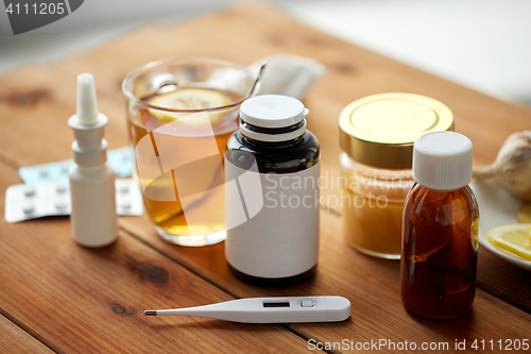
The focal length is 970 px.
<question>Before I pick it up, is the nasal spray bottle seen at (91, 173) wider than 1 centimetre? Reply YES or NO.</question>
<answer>YES</answer>
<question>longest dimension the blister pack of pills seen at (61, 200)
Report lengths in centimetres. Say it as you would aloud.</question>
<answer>ten centimetres</answer>
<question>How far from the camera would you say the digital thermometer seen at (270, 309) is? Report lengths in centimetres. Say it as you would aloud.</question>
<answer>fifty-nine centimetres</answer>
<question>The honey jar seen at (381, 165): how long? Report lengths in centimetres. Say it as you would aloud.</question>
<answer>eleven centimetres</answer>
